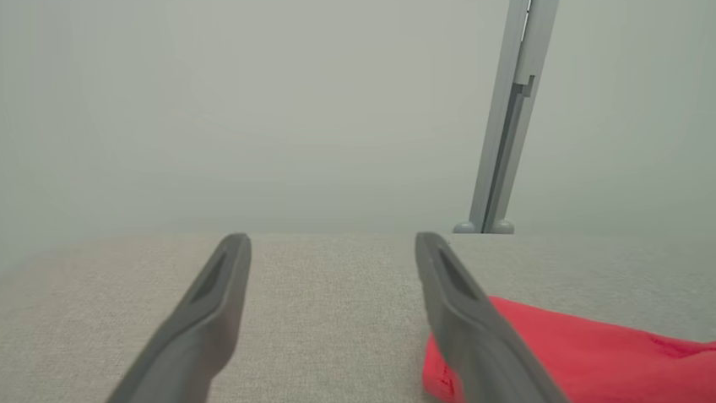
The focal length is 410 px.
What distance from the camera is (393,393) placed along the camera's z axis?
25.1 cm

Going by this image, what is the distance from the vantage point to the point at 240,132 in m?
0.678

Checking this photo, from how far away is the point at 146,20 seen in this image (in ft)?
1.970

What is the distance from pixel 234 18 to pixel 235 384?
537mm

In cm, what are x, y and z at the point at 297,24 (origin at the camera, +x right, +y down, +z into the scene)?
(-9.0, -26.3, 62.0)

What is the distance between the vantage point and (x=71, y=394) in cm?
24.0

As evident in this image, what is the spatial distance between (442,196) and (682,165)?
1.404 feet

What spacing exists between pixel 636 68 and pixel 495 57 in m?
0.232

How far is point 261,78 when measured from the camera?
64.7 cm

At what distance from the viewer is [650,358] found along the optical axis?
0.248m

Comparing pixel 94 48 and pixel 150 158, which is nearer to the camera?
pixel 94 48

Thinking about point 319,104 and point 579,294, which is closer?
point 579,294

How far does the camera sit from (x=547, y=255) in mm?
423

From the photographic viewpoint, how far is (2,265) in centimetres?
75.0

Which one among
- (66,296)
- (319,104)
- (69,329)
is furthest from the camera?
(319,104)

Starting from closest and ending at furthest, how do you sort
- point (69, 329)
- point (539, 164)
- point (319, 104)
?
point (69, 329) < point (319, 104) < point (539, 164)

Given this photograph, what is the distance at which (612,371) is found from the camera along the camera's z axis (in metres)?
0.237

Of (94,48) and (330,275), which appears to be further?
(94,48)

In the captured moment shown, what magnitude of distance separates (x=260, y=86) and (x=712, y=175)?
810 mm

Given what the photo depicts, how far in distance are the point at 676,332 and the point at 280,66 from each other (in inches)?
22.78

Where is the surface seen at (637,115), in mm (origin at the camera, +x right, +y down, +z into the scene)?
(467, -144, 705)

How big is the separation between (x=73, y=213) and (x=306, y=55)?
505mm

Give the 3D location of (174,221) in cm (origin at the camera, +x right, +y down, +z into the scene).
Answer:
(-33.4, 3.8, 73.5)
